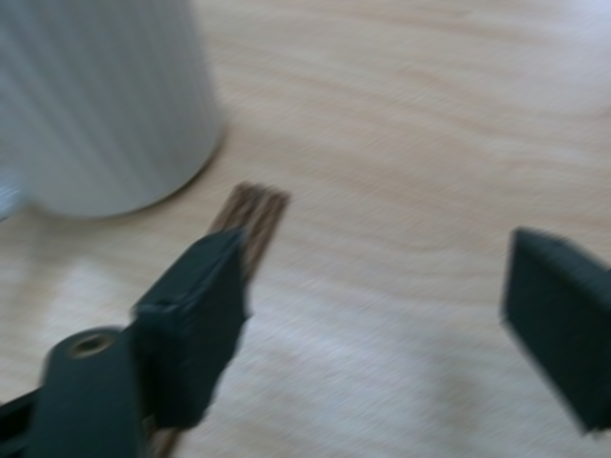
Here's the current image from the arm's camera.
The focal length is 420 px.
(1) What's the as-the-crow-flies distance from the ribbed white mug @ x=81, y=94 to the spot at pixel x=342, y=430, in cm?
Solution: approx. 11.6 centimetres
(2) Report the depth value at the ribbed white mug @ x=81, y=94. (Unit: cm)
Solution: approx. 11.4 centimetres
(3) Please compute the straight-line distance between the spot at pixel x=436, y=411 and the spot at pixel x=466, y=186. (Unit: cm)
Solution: approx. 8.5 centimetres
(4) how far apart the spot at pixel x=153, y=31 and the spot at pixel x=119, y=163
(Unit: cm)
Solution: approx. 4.2 centimetres
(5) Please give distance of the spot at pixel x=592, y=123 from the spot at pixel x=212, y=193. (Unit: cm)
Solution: approx. 16.6 centimetres
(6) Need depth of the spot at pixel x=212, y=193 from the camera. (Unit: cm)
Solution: approx. 16.5 centimetres
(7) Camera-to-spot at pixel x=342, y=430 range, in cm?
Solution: approx. 11.6 centimetres
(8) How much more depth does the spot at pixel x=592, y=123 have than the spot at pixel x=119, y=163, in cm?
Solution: approx. 3.5 centimetres
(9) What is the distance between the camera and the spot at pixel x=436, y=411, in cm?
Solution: approx. 11.7 centimetres
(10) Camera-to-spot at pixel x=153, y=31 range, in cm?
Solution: approx. 11.8 centimetres
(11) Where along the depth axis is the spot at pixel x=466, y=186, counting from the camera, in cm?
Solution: approx. 15.8 centimetres
